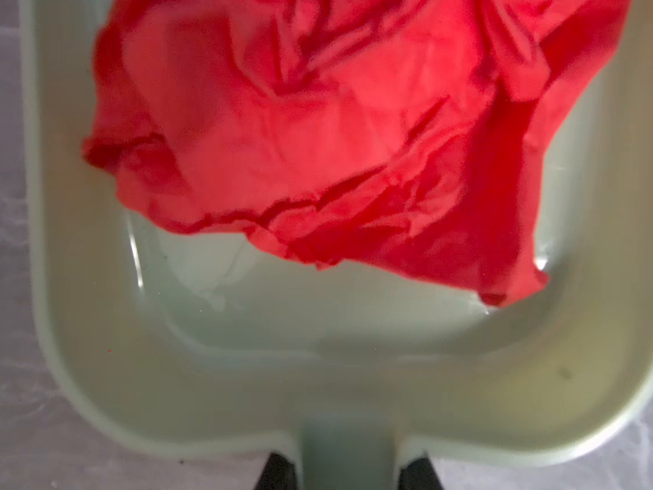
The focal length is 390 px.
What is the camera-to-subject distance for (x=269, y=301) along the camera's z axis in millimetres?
98

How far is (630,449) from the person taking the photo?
0.324 feet

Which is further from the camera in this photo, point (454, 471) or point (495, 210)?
point (454, 471)

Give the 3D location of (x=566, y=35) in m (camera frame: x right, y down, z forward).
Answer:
(0.045, -0.036, 0.067)

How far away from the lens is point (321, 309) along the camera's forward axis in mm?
98

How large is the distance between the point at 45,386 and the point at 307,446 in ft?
0.262

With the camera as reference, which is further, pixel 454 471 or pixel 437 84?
pixel 454 471

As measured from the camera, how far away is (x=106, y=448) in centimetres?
11.5

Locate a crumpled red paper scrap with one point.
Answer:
(348,85)

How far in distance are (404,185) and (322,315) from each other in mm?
40

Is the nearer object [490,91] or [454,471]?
[490,91]

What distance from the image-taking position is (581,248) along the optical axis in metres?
0.086

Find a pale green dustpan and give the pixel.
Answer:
(406, 379)

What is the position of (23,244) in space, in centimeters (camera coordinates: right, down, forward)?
(-7.7, -0.1, 10.5)

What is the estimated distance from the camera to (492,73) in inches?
2.61

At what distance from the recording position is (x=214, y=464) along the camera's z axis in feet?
0.370

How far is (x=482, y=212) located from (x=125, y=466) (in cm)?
11.4

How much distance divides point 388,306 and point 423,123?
0.144 feet

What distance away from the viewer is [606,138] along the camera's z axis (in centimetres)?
8.1
